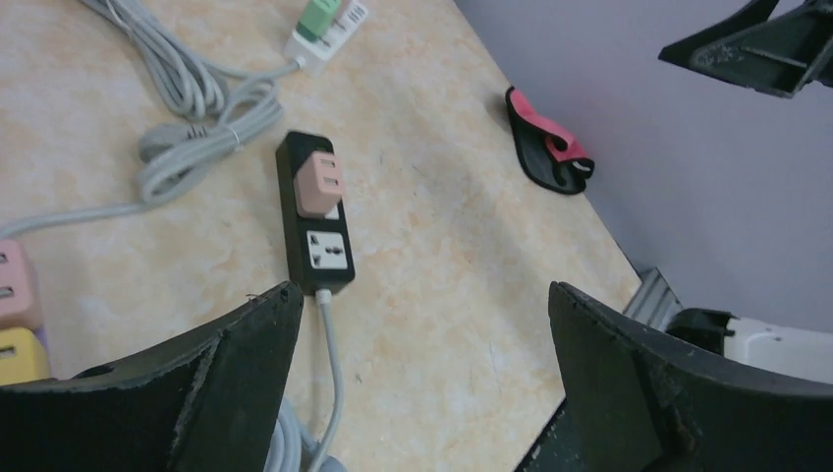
Relative to the camera, the plug at [19, 290] sits at a depth of 20.5 cm.
The sideways correction needed to align the end effector with the plug at [19, 290] is 19.7 cm left.
